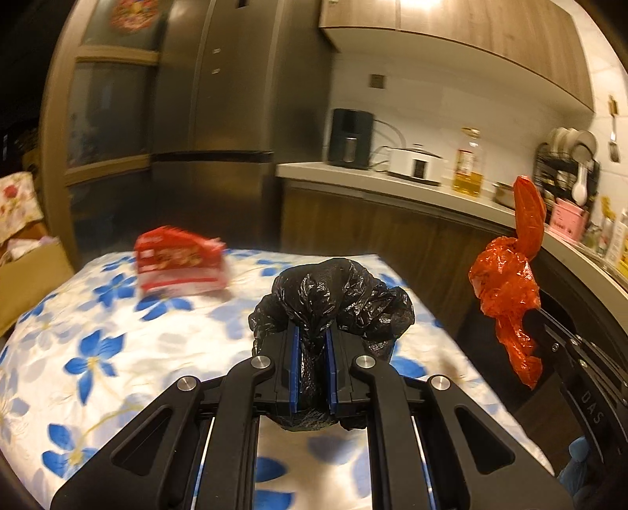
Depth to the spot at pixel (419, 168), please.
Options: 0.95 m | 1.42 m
0.95 m
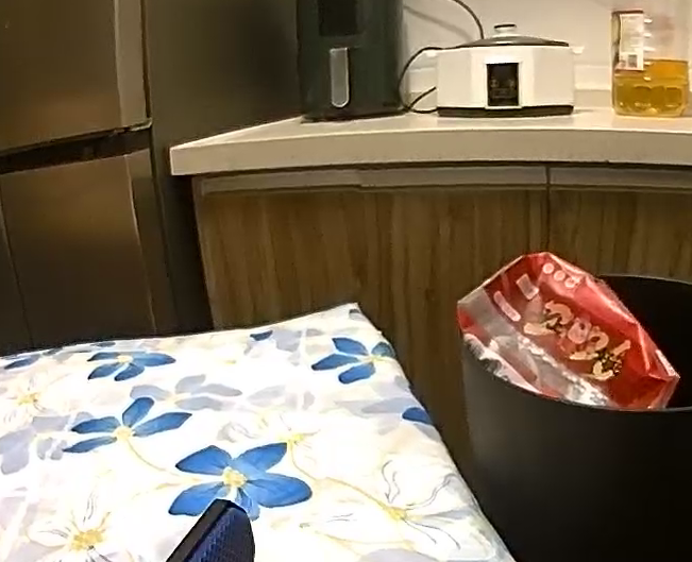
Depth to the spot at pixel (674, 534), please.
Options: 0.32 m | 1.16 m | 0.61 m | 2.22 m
0.32 m
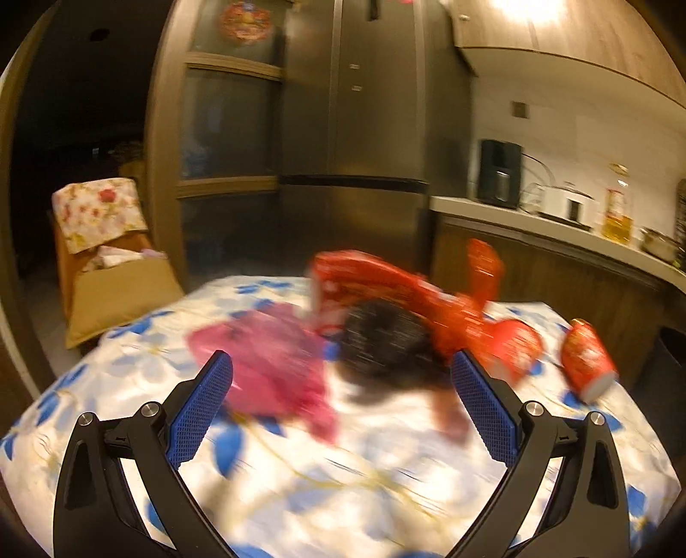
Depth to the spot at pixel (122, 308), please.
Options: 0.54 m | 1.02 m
0.54 m
